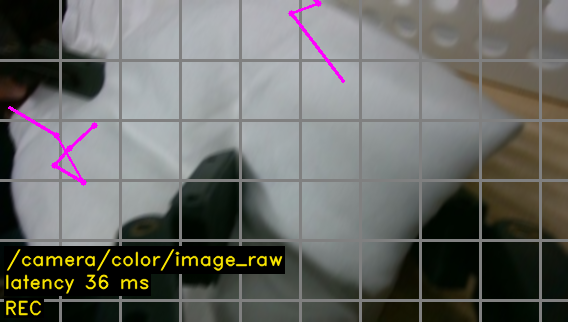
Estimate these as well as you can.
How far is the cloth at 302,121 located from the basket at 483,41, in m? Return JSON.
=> {"value_m": 0.064}
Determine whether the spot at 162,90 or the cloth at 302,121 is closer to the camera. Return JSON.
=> {"value": "cloth at 302,121"}
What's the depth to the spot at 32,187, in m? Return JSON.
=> {"value_m": 0.167}
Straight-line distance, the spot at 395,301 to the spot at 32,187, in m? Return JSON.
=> {"value_m": 0.198}
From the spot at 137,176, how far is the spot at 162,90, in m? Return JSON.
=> {"value_m": 0.044}
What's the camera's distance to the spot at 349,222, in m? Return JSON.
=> {"value_m": 0.079}
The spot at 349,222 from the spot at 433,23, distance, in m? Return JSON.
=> {"value_m": 0.075}
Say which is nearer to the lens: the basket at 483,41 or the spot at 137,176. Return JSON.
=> {"value": "basket at 483,41"}
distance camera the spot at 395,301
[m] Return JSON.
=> {"value_m": 0.089}
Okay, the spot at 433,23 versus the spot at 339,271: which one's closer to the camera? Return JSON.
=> {"value": "spot at 339,271"}
